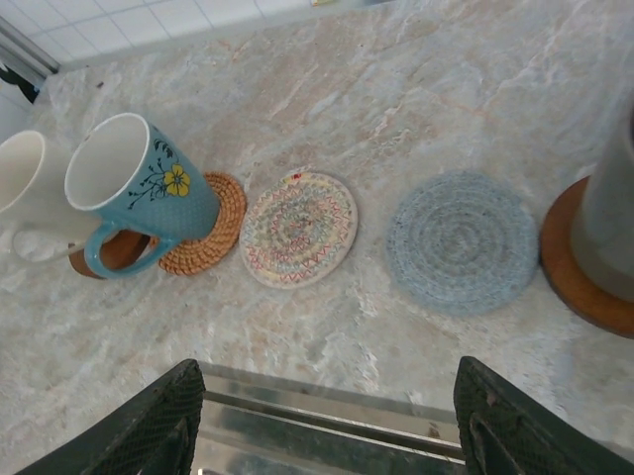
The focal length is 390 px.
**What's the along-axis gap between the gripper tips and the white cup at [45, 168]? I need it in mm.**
Around 228 mm to go.

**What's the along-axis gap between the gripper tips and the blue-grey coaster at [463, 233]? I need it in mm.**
Around 179 mm to go.

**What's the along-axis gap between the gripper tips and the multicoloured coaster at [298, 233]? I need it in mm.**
Around 222 mm to go.

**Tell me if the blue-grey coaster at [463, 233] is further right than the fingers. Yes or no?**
Yes

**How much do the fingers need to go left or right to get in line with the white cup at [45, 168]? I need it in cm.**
Best guess: 22.7 cm to the left.

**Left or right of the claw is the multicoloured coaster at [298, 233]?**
I'm going with left.

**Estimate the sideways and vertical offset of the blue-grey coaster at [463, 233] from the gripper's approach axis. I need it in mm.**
To center the blue-grey coaster at [463, 233] on the tool axis, the gripper moves 96 mm to the right and 44 mm down.

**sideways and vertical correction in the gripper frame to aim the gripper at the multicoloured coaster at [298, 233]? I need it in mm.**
Move 23 mm to the left and 65 mm down.

